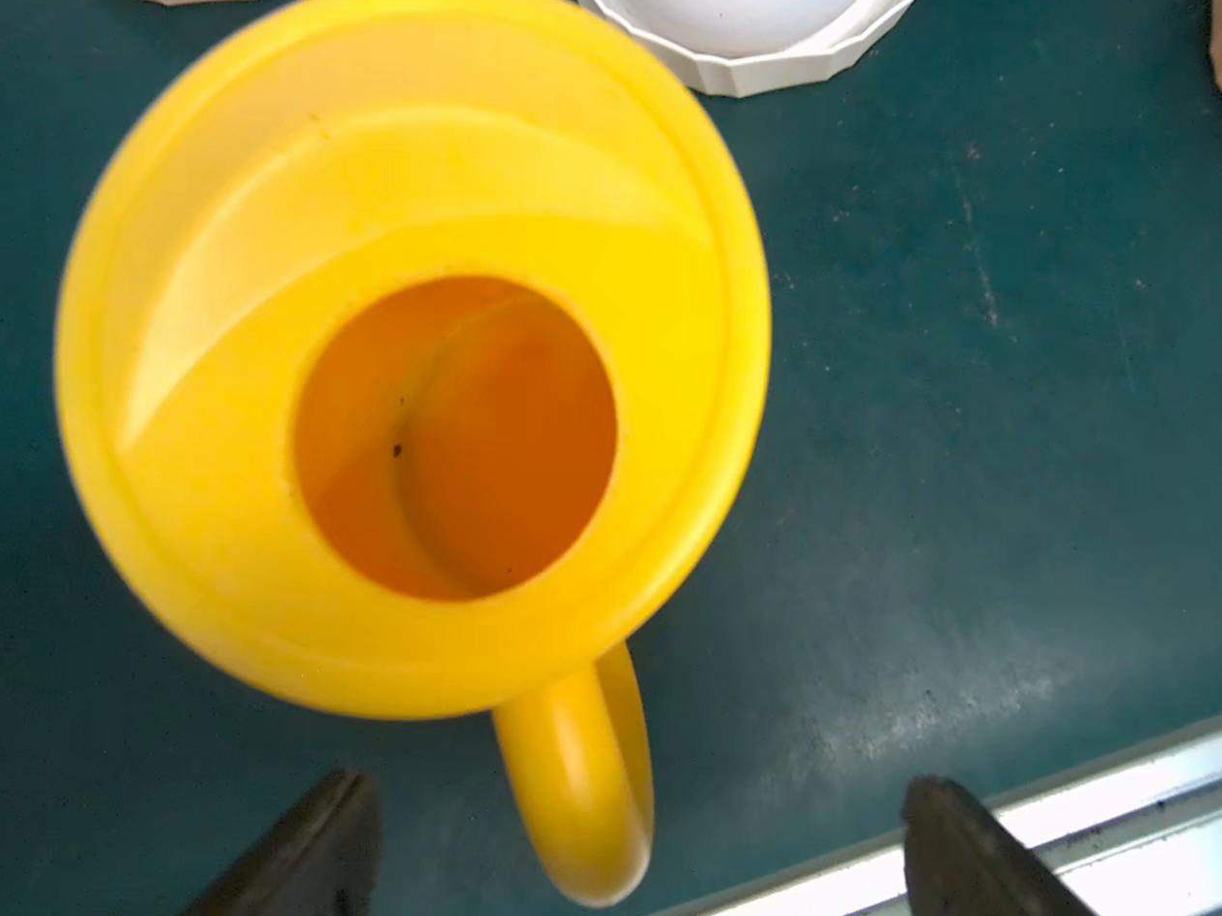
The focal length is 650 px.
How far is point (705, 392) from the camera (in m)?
0.085
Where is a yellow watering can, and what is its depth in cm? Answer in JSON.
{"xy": [370, 180], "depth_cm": 9.0}
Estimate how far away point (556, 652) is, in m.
0.080
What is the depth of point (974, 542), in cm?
19.4
